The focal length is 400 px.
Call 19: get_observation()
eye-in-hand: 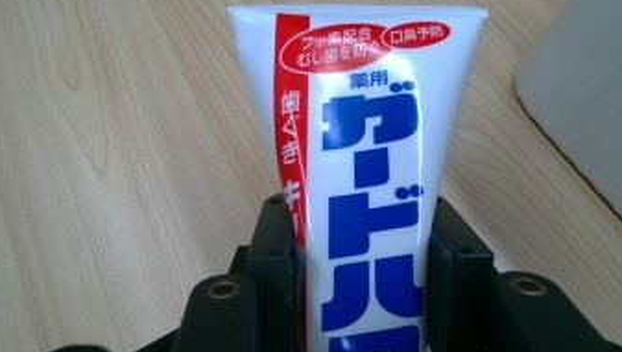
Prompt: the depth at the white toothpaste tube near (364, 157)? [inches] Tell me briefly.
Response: Roughly 3.0 inches from the viewpoint.

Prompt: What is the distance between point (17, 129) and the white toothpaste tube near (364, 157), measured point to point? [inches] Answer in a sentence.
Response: I'd say 7.1 inches.

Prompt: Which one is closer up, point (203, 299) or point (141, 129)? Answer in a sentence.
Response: The nearer one is point (203, 299).

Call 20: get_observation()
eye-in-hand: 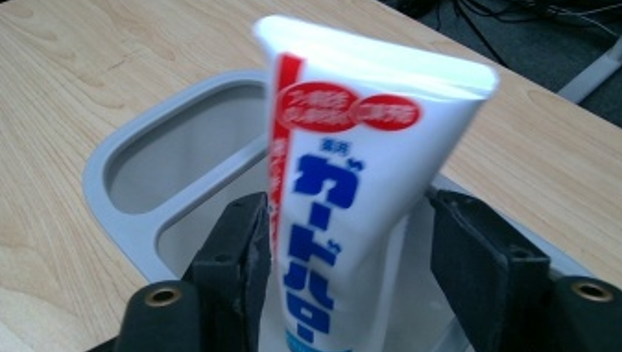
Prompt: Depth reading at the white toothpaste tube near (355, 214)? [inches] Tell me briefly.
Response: 3.2 inches from the camera.

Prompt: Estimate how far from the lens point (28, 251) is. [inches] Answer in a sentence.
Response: I'd say 9.1 inches.

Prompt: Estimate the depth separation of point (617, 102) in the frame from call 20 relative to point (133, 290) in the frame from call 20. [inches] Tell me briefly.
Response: About 40.1 inches further away.

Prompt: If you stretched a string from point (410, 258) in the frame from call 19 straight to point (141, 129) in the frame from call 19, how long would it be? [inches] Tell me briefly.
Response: approx 5.8 inches

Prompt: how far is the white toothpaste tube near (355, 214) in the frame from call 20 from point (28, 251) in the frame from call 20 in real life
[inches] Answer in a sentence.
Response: The distance is about 9.0 inches.

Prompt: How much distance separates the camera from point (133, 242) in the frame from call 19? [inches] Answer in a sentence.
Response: Its depth is about 6.5 inches.

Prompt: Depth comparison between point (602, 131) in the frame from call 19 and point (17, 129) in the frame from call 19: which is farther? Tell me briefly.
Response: Point (17, 129) in the frame from call 19, I'd say.

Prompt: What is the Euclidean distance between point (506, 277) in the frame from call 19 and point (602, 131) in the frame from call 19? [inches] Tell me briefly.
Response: 4.6 inches or so.

